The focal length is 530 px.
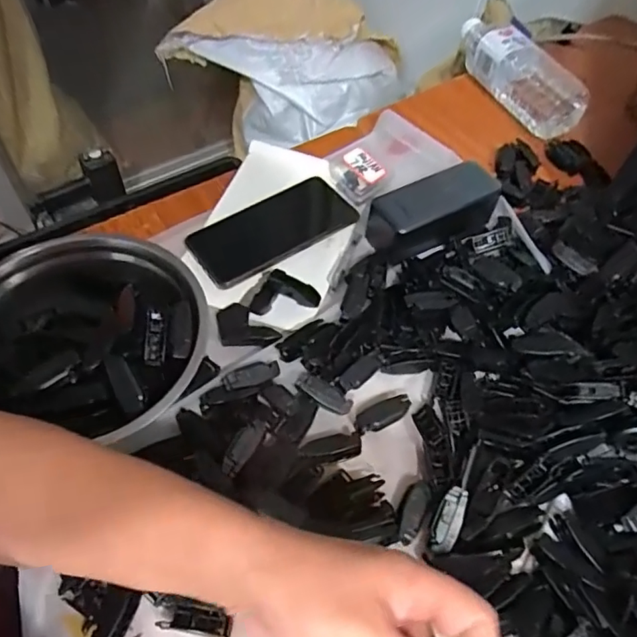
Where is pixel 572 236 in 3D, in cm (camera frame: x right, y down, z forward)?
(24.3, -7.7, 52.2)

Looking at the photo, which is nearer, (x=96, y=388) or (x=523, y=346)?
(x=96, y=388)

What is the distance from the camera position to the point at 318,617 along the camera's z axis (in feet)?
0.66

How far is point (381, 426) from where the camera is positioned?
423 mm

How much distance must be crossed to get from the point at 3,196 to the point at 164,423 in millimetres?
1173

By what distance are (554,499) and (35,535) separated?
34.9cm

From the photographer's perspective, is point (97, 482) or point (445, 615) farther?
point (97, 482)

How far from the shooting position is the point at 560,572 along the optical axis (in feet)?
1.16

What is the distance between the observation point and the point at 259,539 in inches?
8.80

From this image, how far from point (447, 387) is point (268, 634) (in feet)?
0.92

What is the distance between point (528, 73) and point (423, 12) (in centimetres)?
86.7

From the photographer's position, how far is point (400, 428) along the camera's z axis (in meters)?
0.43

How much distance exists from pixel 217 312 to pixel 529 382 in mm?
278

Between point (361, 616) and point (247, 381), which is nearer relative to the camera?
point (361, 616)

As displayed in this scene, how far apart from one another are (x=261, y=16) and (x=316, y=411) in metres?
0.93

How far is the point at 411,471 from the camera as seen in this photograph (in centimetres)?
40.8

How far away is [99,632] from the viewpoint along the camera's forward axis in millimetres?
322

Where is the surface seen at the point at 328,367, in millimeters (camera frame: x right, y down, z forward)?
(8, 43, 445)

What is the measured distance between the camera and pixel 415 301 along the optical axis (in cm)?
45.8

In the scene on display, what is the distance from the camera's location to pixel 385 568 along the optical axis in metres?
0.22

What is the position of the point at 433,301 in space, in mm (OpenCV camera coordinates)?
(99, -13, 461)

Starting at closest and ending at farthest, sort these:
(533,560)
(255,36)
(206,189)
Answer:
1. (533,560)
2. (206,189)
3. (255,36)

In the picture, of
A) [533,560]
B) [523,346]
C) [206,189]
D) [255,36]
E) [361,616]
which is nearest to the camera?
[361,616]
